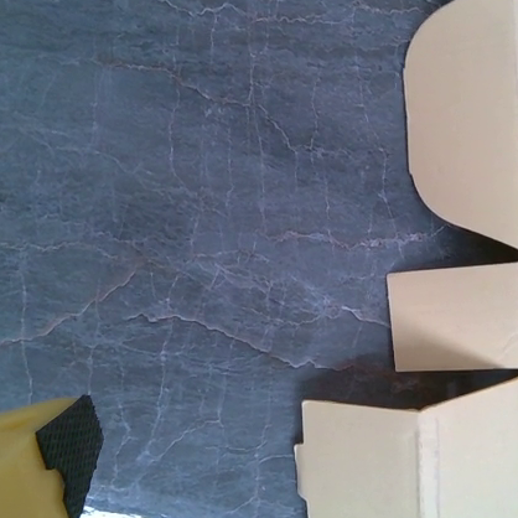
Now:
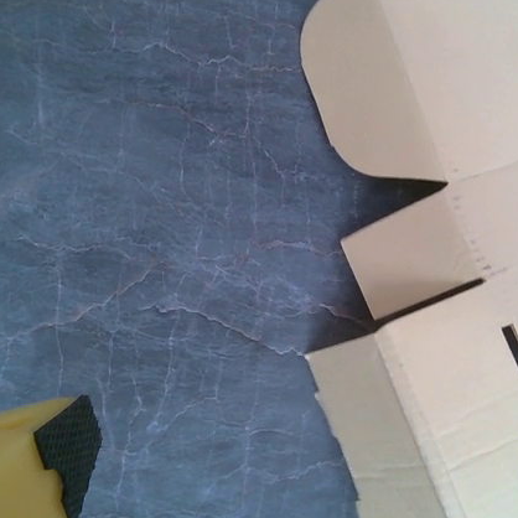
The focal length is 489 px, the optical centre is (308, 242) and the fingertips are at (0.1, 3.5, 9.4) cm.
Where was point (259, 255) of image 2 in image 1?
[268, 250]
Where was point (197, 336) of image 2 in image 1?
[195, 349]
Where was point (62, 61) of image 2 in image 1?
[16, 11]
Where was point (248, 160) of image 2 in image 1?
[253, 134]
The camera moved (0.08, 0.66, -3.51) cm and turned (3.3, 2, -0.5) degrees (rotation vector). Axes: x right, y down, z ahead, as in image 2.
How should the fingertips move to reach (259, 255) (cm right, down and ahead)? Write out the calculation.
In image 1: (268, 250)
Lens distortion: small
Corrected for the turn = (268, 250) rotated by (-3.3, -2, 0.5) degrees = (250, 278)
Parallax in y = 278 - 255 = 23 px
Pixels from centre = 278 - 242 = 36 px
Depth = (focal length × move down - pixels from centre × move ahead) / parallax = (489 × 0.66 - 36 × (-3.51)) / 23 = (322.74 - (-126.36)) / 23 = 449.1 / 23 = 19.5 cm
Right of the camera = (x - centre x) × depth / focal length = (259 - 308) × 19.5 / 489 = -2.0 cm
Down from the camera = (y - centre y) × depth / focal length = (255 - 242) × 19.5 / 489 = 0.5 cm
From the fingertips = (right, down, depth) - fingertips = (-2.0, 0.5, 19.5) - (0.1, 3.5, 9.4) = (-2.1, -3.0, 10.1) cm
Between the fingers? no
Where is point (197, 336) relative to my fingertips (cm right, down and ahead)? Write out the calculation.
In image 1: (195, 349)
Lens distortion: small
Corrected for the turn = (195, 349) rotated by (-3.3, -2, 0.5) degrees = (174, 379)
Parallax in y = 379 - 336 = 43 px
Pixels from centre = 379 - 242 = 137 px
Depth = (focal length × move down - pixels from centre × move ahead) / parallax = (489 × 0.66 - 137 × (-3.51)) / 43 = (322.74 - (-480.87)) / 43 = 803.61 / 43 = 18.7 cm
Right of the camera = (x - centre x) × depth / focal length = (197 - 308) × 18.7 / 489 = -4.2 cm
Down from the camera = (y - centre y) × depth / focal length = (336 - 242) × 18.7 / 489 = 3.6 cm
From the fingertips = (right, down, depth) - fingertips = (-4.2, 3.6, 18.7) - (0.1, 3.5, 9.4) = (-4.3, 0.1, 9.3) cm
Between the fingers? no
